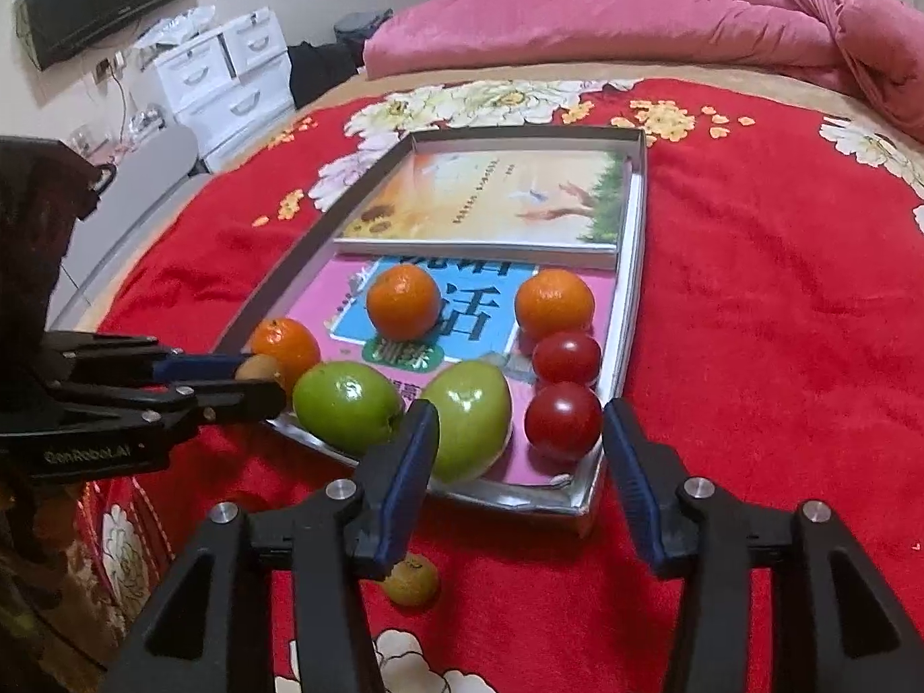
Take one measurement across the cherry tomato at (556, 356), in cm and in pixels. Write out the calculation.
Real span: about 3.0 cm
Endpoints: (532, 355), (600, 359)
Span in the image = sqrt((600 - 532)^2 + (359 - 355)^2) = 68 px
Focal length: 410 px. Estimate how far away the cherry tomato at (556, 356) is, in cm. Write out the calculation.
Distance from the camera = focal length * real span / span in the image = 410 * 3.0 / 68 = 18.1 cm
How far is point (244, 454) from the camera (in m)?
0.18
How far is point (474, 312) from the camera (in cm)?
23.1
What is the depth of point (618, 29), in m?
0.55
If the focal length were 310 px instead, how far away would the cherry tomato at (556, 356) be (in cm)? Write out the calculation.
Distance from the camera = focal length * real span / span in the image = 310 * 3.0 / 68 = 13.7 cm
